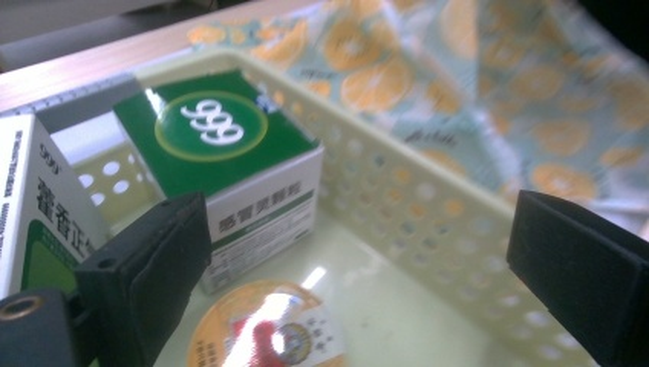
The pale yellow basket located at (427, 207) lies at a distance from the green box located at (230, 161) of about 3.9 inches.
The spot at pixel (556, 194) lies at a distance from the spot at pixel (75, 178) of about 13.2 inches.
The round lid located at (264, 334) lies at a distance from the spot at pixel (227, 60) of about 6.4 inches.
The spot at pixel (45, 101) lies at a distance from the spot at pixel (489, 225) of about 8.6 inches.
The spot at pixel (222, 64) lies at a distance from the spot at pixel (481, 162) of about 8.9 inches.
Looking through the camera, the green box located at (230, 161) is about 5.9 inches away.
